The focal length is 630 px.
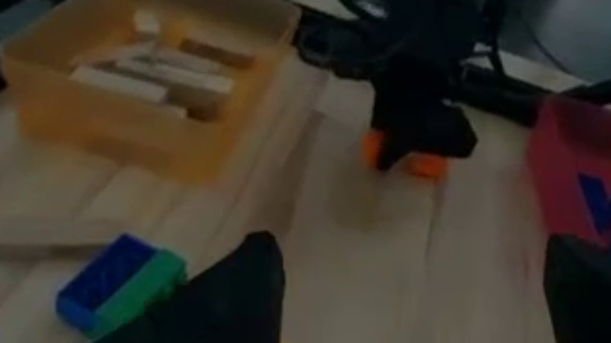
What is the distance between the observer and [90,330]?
385 mm

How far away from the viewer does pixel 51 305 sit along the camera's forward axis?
0.409 m

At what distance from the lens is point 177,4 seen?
0.717 metres

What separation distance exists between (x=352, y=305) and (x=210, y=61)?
30.9 cm

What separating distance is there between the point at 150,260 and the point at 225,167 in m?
0.152

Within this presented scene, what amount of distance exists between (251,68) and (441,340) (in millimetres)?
353

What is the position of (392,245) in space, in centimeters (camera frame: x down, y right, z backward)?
(6.1, 7.3, -51.6)

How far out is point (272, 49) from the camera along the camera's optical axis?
700mm

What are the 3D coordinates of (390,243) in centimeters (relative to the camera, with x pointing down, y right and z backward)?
(5.9, 7.2, -51.7)

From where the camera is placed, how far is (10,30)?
2089mm

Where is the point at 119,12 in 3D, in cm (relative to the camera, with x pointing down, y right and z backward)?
(-16.5, -19.1, -66.6)

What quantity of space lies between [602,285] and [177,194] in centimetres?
44.9

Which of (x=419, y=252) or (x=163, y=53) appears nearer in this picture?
(x=419, y=252)

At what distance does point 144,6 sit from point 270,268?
664mm

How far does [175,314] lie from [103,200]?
0.434 metres

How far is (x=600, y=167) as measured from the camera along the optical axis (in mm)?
673

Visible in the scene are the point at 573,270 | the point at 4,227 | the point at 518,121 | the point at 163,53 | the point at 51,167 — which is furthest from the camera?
the point at 518,121

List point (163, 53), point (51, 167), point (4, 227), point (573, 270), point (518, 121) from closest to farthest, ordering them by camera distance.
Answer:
point (573, 270)
point (4, 227)
point (51, 167)
point (163, 53)
point (518, 121)

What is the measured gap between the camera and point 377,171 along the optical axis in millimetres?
589

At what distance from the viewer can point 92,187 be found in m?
0.496

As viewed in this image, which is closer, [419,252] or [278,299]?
[278,299]

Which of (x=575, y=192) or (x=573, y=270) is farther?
(x=575, y=192)

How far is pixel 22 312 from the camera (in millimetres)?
401
